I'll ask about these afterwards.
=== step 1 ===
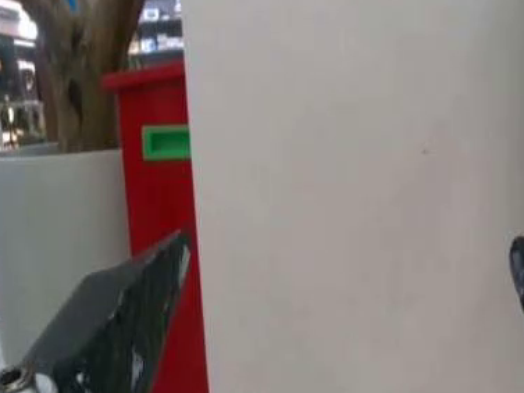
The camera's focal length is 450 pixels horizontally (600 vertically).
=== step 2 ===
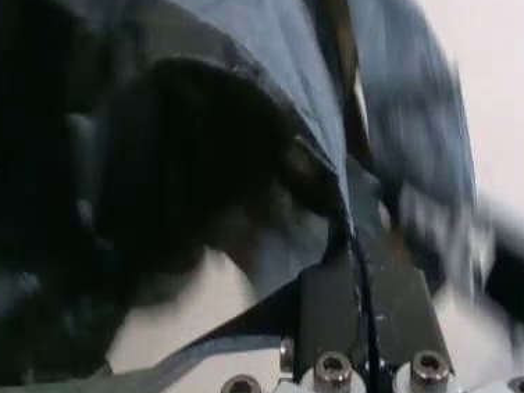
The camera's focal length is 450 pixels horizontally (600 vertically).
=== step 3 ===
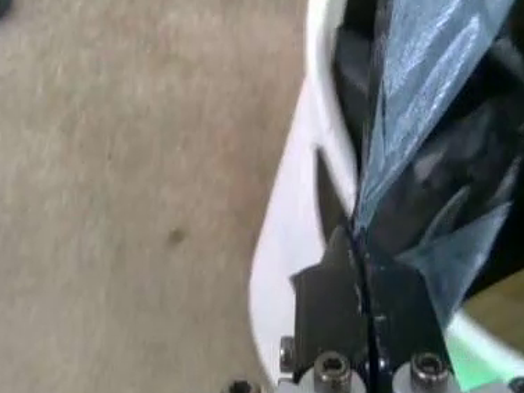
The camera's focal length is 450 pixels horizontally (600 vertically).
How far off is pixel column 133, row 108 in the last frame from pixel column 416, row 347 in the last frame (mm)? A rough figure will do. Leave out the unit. 453
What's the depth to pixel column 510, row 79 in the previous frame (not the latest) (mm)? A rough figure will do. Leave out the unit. 722
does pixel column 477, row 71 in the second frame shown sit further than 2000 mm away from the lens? nope
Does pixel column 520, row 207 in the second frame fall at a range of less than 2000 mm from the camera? yep
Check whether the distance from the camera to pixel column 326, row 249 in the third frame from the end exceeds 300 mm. yep
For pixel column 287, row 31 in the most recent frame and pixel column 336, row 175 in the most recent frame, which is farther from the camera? pixel column 287, row 31 in the most recent frame
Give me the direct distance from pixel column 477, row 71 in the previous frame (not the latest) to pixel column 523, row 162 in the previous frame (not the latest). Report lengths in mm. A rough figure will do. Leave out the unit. 250
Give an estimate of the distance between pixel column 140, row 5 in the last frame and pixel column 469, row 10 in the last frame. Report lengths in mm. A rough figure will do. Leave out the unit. 491
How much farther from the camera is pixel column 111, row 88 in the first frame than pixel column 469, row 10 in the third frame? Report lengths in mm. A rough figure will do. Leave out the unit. 621
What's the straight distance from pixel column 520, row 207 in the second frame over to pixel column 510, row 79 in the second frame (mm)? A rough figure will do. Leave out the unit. 255
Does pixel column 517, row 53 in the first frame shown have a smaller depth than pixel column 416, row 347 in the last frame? nope
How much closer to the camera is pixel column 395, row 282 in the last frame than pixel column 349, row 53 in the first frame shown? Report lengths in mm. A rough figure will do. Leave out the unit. 390
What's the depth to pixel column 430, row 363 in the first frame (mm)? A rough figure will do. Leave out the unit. 518
